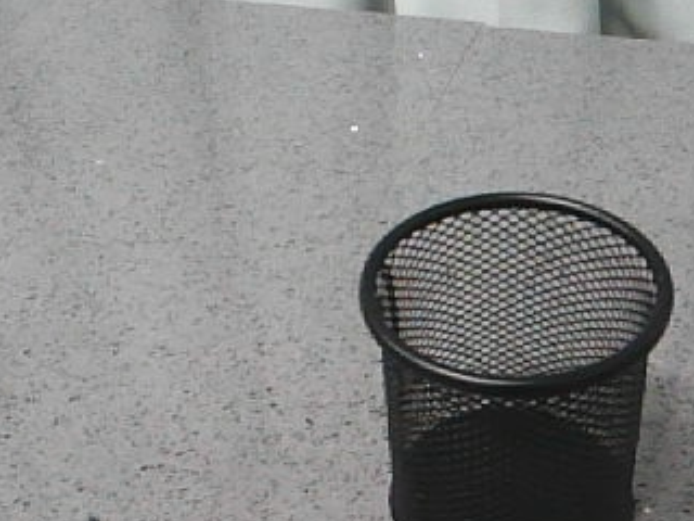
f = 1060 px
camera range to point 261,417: 40 cm
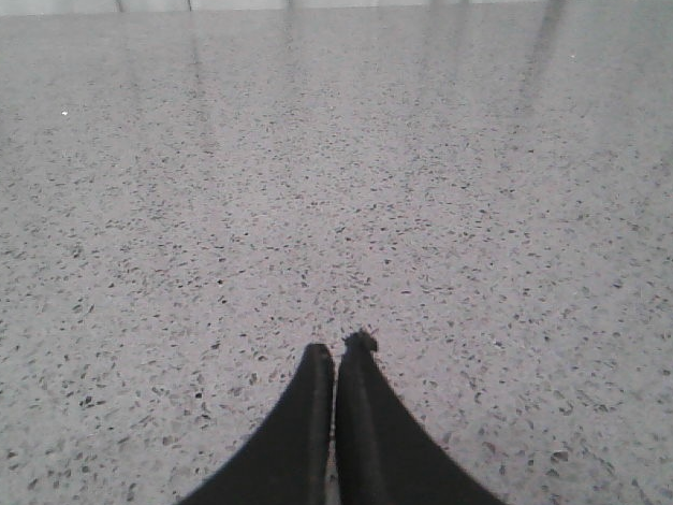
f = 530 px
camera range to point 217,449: 15 cm
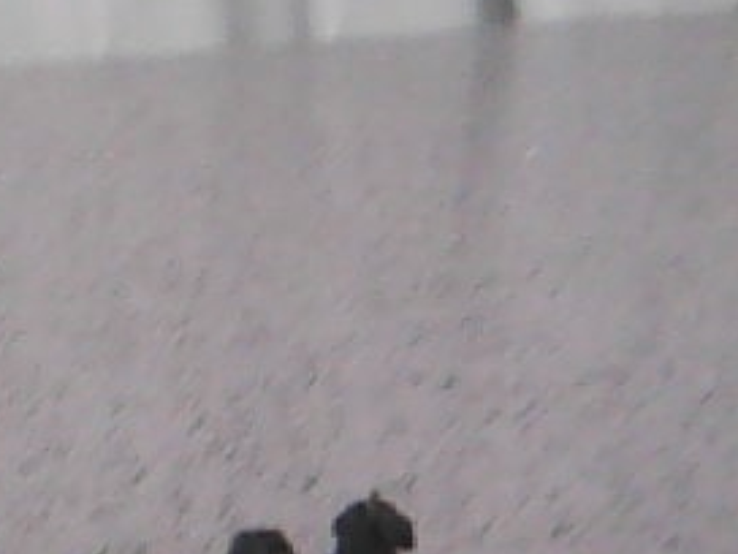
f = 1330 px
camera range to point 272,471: 30 cm
